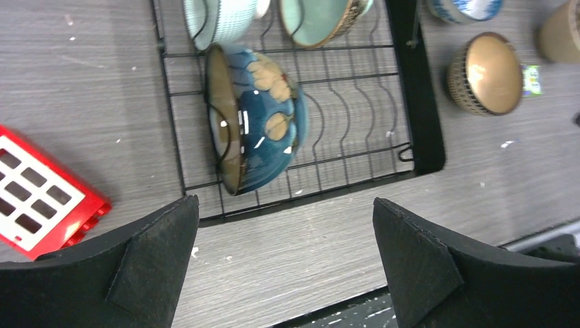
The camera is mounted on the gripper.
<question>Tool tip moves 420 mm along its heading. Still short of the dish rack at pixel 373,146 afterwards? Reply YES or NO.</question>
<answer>NO</answer>
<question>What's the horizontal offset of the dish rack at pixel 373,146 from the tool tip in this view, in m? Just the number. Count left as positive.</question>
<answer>-0.110</answer>
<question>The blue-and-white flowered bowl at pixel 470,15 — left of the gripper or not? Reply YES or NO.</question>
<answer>NO</answer>
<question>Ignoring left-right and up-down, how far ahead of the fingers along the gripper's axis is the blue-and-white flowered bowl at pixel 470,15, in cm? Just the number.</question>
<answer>31.8</answer>
